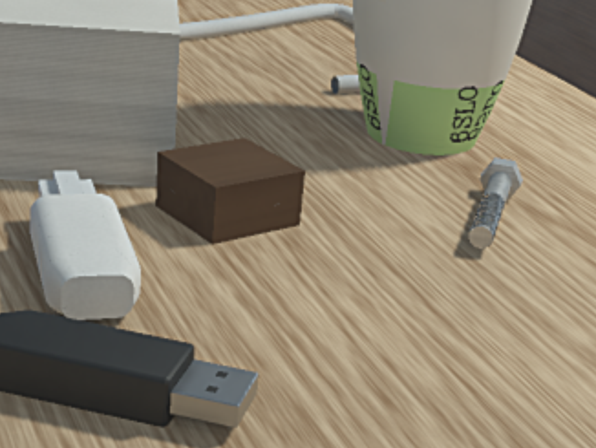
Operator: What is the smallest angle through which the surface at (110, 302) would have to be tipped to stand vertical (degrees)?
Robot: 0 deg.
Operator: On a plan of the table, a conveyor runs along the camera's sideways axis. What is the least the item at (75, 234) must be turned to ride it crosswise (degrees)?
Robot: 19 deg.
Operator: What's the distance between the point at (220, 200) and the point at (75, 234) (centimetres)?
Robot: 4.0 cm.
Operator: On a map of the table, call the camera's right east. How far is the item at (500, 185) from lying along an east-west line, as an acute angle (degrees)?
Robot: 75 deg.
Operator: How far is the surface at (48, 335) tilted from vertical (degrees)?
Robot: 90 deg.
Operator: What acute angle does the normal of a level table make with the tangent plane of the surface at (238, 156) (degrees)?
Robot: 90 deg.
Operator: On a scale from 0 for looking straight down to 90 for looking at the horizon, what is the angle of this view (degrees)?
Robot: 67 deg.
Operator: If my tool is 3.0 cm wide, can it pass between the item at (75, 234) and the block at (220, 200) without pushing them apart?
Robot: No.
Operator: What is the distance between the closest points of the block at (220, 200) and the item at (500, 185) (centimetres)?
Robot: 4.0 cm.
